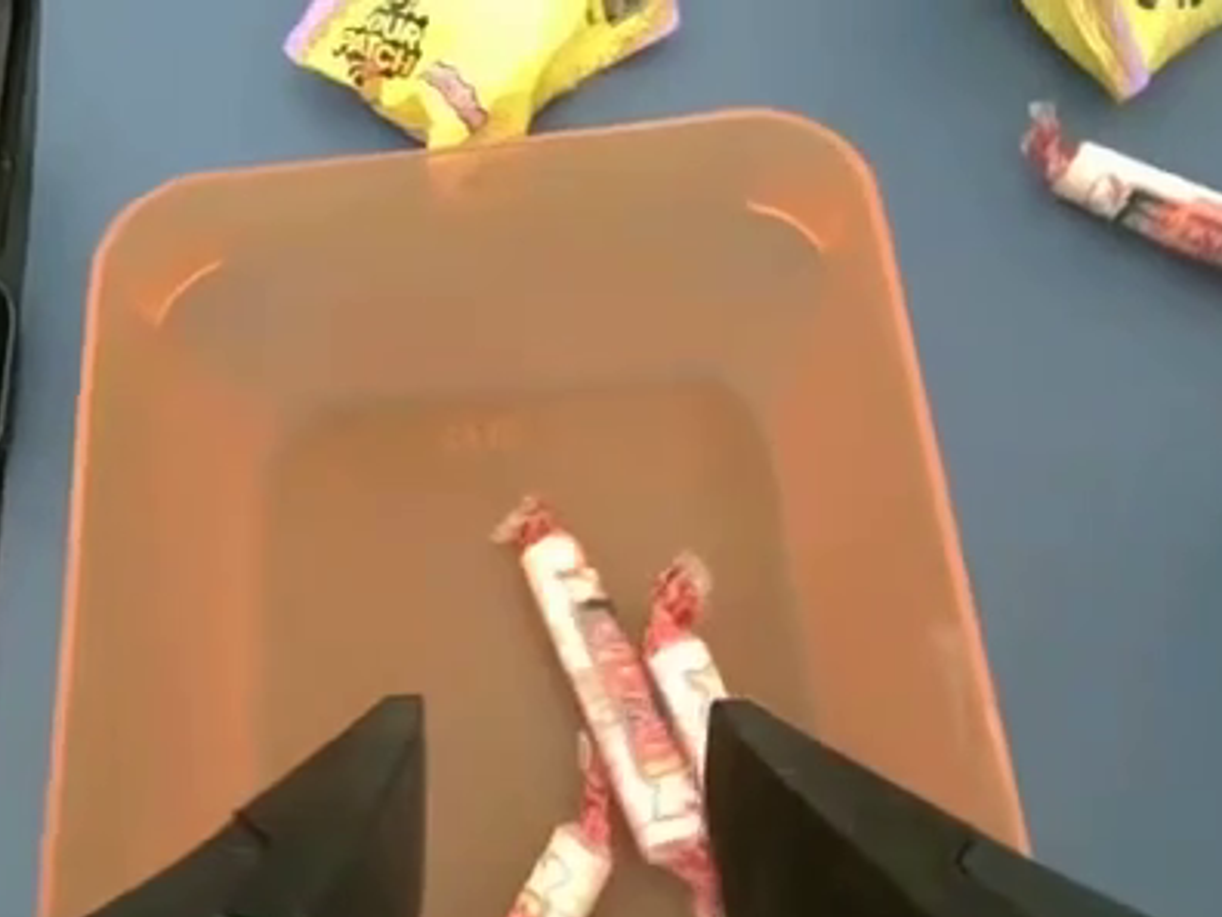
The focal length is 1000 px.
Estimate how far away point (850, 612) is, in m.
0.17
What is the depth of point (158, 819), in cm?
15.9
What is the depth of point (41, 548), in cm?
21.9
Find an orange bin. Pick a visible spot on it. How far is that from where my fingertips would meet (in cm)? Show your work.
Where the fingertips would meet: at (583, 730), depth ≈ 10.9 cm
Orange bin: at (581, 319), depth ≈ 20.3 cm
Ahead = object depth - fingertip depth = 20.3 - 10.9 = 9.4 cm
Right of the fingertips ≈ 0.9 cm
Down from the fingertips ≈ -6.7 cm
Total distance = √(ahead² + right² + down²) = √(9.4² + 0.9² + (-6.7)²) = 11.6 cm
